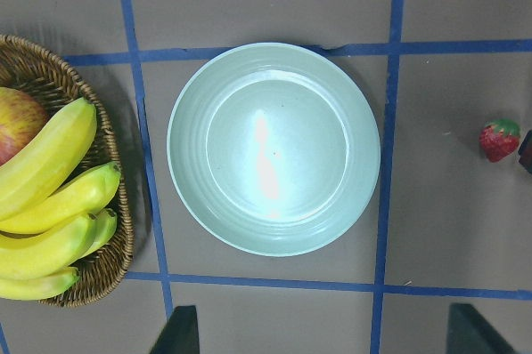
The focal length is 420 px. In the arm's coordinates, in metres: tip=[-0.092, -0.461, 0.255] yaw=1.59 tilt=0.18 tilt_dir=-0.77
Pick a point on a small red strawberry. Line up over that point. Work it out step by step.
Small red strawberry: at (500, 137)
Where the gripper would land: (342, 168)
Offset right in the picture ≈ 0.129 m
Offset up in the picture ≈ 0.032 m
Picture right, in the arm's axes = (cos(yaw), sin(yaw)) = (cos(1.59), sin(1.59)) = (-0.019, 1.000)
Picture up, in the arm's axes = (-sin(yaw), cos(yaw)) = (-1.000, -0.019)
Move = offset right * picture right + offset up * picture up = 0.129 * (-0.019, 1.000) + 0.032 * (-1.000, -0.019) = (-0.034, 0.128) m
New position = tip + move = (-0.092, -0.461) + (-0.034, 0.128) = (-0.126, -0.333) m
Length of the move = sqrt((-0.034)^2 + 0.128^2) = 0.132 m
Already lined up (within 0.02 m)? 0.132 >= 0.02, so no
